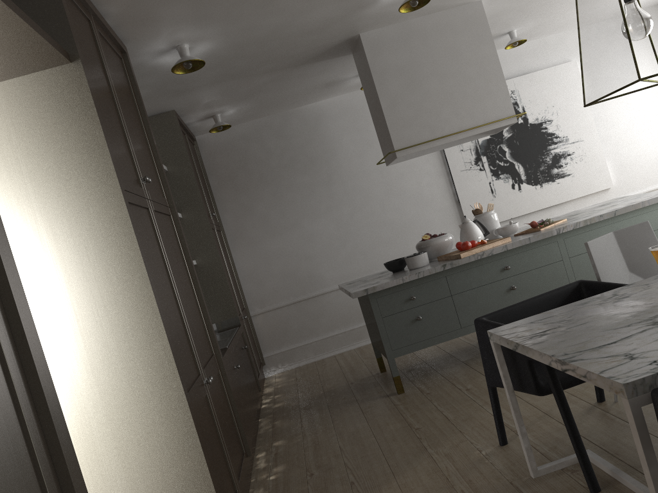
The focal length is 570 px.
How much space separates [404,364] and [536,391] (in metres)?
2.28

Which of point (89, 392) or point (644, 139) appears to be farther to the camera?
point (644, 139)

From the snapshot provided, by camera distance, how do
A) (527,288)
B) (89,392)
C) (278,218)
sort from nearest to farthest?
(89,392) < (527,288) < (278,218)

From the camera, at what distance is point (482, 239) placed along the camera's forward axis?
4.04m

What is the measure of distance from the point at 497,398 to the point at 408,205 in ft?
10.7

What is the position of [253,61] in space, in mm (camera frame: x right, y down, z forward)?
(-506, -1243, 3822)

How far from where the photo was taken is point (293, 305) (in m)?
5.45

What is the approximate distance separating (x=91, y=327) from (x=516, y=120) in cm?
318

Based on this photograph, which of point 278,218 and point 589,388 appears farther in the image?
point 278,218

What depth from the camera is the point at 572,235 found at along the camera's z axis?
3.75 m

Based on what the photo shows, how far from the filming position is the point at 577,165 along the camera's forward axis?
5.65 m

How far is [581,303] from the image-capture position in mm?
2143

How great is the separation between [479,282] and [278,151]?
2559 millimetres

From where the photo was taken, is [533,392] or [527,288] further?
[527,288]

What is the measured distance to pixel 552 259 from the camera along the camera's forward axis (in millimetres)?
3733

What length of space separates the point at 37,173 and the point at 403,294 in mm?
2317

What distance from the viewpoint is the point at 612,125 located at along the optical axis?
572 cm

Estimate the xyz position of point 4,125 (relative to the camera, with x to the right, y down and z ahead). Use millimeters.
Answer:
(-1106, -413, 1945)

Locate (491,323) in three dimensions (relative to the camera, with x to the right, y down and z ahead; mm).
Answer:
(648, 308, 2268)

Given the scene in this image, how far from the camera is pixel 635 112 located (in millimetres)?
5745

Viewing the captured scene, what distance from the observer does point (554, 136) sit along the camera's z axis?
18.5ft

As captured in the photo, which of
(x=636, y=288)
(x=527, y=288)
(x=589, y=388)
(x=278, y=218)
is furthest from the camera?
(x=278, y=218)

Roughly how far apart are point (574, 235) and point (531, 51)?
2703mm
